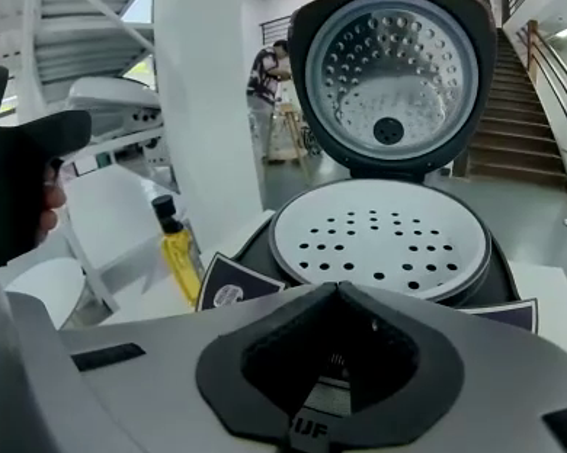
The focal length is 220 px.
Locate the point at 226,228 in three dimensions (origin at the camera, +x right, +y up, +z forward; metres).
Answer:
(-0.234, -0.012, 0.926)

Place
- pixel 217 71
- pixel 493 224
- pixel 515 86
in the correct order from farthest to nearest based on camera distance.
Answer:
pixel 515 86 → pixel 493 224 → pixel 217 71

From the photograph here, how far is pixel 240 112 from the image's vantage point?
75.6 centimetres

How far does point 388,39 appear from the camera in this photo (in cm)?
18.8

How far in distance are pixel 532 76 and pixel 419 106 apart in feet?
13.869

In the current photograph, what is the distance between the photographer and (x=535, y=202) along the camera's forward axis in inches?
43.10

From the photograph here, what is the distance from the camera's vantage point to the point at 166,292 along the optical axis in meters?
0.453

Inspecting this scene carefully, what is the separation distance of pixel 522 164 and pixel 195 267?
2925mm

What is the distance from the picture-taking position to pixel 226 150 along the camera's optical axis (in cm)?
78.7

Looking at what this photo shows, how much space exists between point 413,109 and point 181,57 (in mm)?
691

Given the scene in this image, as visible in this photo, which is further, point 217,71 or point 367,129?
point 217,71

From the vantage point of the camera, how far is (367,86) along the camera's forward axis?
24.8 centimetres

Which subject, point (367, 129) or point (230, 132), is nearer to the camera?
point (367, 129)

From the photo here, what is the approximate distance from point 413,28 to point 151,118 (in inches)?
38.68

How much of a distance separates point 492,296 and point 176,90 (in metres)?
0.866

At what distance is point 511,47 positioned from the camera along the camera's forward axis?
5.949 feet

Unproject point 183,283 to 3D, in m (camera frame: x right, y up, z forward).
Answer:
(-0.166, -0.098, 0.374)

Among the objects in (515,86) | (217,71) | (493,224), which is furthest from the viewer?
(515,86)

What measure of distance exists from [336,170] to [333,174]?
14.2 cm

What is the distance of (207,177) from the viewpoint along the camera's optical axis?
786 millimetres

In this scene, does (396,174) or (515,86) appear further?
(515,86)

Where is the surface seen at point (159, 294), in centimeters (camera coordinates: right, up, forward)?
(-25.7, -14.3, 45.2)

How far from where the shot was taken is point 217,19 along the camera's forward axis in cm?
54.2
